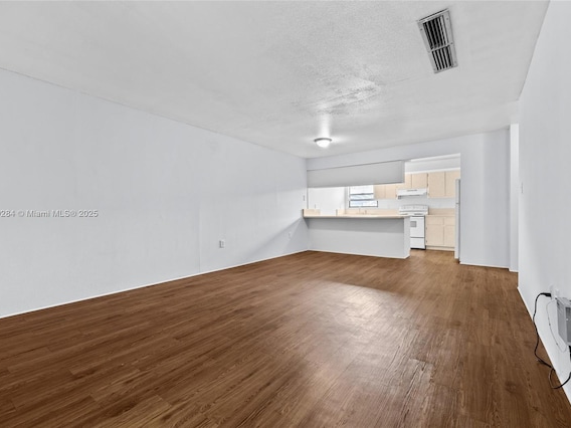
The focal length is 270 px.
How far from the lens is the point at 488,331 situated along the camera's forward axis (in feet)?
7.77

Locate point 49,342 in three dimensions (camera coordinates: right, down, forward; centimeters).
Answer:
(-203, 111, 233)

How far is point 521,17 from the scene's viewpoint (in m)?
2.05

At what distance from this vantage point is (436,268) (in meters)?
5.02

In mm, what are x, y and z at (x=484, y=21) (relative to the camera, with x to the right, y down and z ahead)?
(1594, -1542, 2096)

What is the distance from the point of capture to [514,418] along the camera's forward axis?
4.45 ft

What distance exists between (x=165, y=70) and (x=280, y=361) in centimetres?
306

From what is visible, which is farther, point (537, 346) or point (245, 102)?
point (245, 102)

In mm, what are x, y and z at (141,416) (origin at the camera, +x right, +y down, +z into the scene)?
(-766, 1078, 1428)

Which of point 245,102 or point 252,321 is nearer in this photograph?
point 252,321

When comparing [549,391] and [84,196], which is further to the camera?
[84,196]

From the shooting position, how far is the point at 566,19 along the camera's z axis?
1.48 metres

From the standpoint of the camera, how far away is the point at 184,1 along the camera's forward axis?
191cm

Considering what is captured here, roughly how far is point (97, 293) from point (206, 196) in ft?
7.28

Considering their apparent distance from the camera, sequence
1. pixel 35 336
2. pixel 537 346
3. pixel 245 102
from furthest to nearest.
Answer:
pixel 245 102 → pixel 35 336 → pixel 537 346

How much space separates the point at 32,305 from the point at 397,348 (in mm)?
3855

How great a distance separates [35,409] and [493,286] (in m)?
4.95

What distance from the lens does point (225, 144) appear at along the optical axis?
17.6 feet

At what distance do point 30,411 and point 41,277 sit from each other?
2.15 metres

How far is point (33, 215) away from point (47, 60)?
1.67m

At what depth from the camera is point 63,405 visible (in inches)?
60.6

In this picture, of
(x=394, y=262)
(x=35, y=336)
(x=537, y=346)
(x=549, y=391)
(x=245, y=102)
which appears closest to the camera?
(x=549, y=391)

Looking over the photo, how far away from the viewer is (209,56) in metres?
2.62
